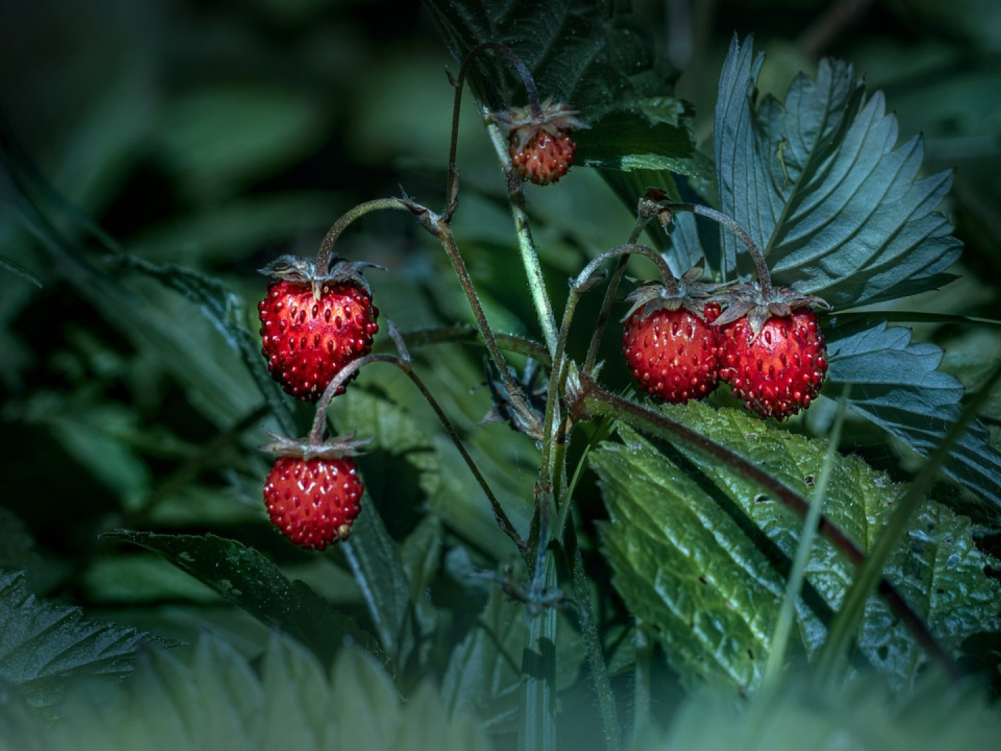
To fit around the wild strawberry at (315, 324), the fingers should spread 12 millimeters.
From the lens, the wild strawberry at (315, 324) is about 124 millimeters away.
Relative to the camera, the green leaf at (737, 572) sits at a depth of 122 millimeters.
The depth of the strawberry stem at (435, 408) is 118 millimeters.
